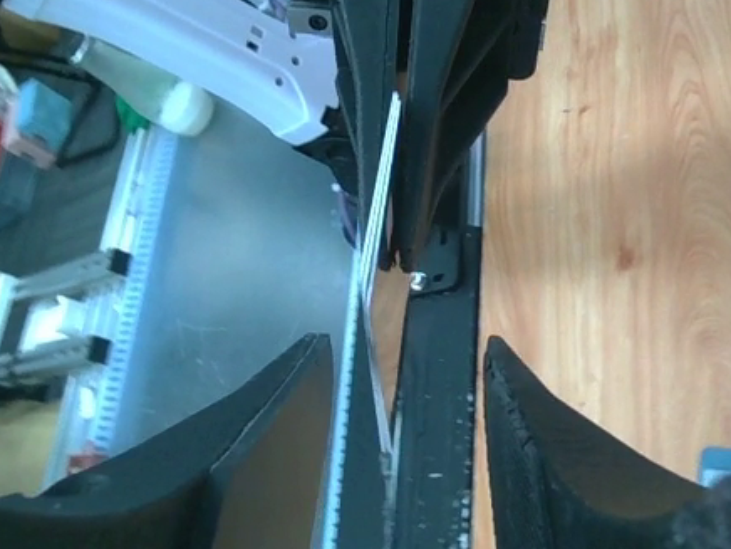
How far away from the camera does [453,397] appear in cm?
52.8

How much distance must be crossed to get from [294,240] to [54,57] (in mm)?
3003

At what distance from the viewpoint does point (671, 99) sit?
1.595 feet

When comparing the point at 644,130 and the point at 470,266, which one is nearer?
the point at 644,130

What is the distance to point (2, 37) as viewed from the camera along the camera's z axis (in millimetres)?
3135

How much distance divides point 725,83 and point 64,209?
122.22 inches

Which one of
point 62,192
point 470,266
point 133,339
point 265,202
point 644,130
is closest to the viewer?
point 644,130

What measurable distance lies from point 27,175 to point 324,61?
339.4cm

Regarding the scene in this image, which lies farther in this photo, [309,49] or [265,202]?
[265,202]

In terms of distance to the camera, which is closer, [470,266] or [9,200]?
[470,266]

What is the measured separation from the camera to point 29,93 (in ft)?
10.974

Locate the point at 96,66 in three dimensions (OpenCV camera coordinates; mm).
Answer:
(-291, -227, 807)

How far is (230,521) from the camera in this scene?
0.078 m

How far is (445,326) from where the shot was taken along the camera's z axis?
21.80 inches

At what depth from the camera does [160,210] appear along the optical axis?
2.963 ft

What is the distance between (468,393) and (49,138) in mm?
3287

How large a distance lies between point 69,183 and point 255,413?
3.398m

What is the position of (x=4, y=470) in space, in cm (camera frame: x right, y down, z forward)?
(-45.8, 25.0, 97.0)

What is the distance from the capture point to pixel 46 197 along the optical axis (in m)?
3.346

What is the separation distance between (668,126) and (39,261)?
3.104m

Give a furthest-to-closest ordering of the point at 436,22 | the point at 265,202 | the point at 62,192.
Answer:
the point at 62,192
the point at 265,202
the point at 436,22

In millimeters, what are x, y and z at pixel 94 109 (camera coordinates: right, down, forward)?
(-1205, -740, 3330)

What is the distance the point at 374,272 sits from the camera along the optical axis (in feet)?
0.568
